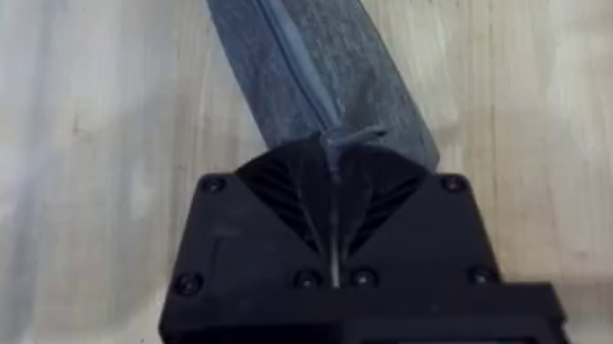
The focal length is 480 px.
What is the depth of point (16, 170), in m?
0.335
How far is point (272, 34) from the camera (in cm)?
21.5
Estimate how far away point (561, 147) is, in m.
0.266
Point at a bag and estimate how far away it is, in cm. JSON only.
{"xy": [317, 74], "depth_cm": 20.7}
